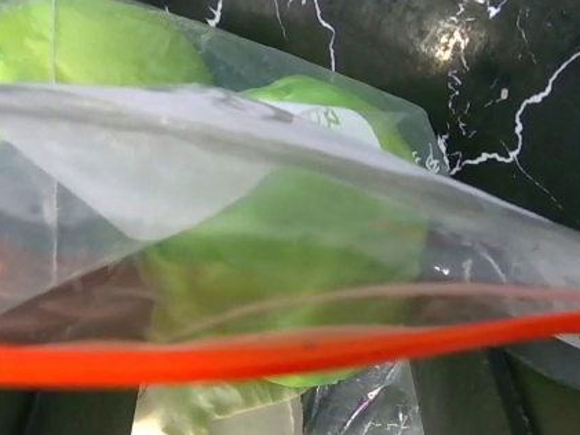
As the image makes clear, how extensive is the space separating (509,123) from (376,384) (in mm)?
95

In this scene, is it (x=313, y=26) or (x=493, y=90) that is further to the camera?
(x=313, y=26)

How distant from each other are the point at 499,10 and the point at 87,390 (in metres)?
0.129

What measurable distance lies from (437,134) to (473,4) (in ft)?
0.115

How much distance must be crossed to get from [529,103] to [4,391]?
129 millimetres

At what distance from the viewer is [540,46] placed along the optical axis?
132mm

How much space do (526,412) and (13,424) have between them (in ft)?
0.237

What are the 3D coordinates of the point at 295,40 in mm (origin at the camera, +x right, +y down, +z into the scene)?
(2, -57, 172)

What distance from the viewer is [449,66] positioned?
0.146 m

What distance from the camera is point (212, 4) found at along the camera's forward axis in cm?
18.8

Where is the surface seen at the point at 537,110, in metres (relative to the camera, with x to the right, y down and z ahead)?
(0.063, -0.027, 0.136)

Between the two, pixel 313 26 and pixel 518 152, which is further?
pixel 313 26

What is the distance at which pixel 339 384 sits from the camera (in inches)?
7.57

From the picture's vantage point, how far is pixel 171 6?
0.199 meters

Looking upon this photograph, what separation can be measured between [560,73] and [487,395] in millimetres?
82

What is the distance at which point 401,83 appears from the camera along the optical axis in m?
0.155

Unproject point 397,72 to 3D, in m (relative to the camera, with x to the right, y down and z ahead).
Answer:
(0.031, -0.042, 0.155)

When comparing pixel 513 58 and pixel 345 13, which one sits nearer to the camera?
pixel 513 58

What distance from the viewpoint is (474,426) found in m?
0.101

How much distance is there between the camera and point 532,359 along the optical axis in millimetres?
82

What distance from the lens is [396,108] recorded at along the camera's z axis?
150mm
